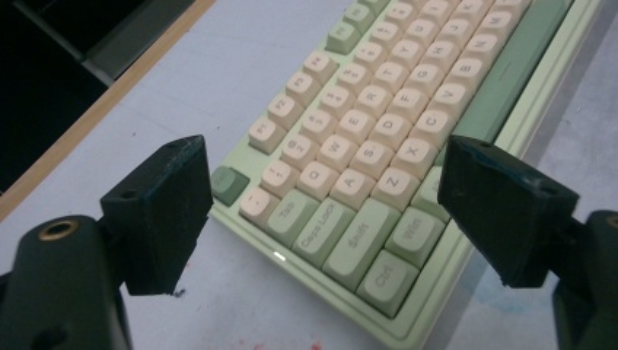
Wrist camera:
What's farther from the viewpoint: the spot at (397, 130) or the spot at (96, 19)? Answer in a sentence.
As for the spot at (397, 130) and the spot at (96, 19), the farther away is the spot at (96, 19).
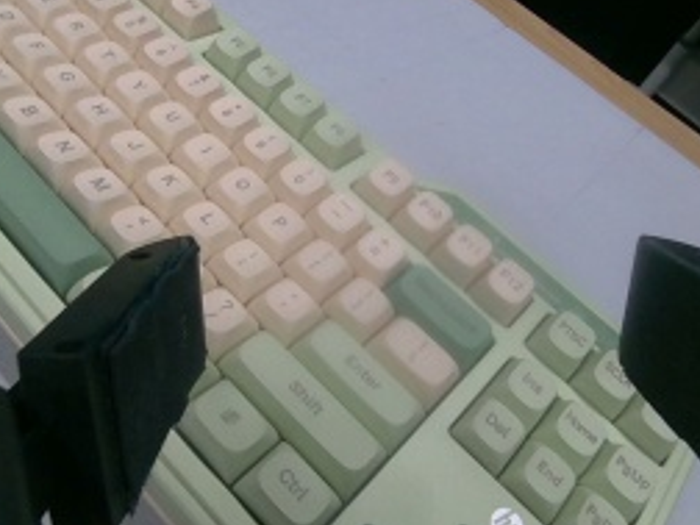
What's farther from the viewpoint: the spot at (470, 298) or the spot at (609, 268)? Answer in a sentence.
As for the spot at (470, 298) and the spot at (609, 268), the farther away is the spot at (609, 268).
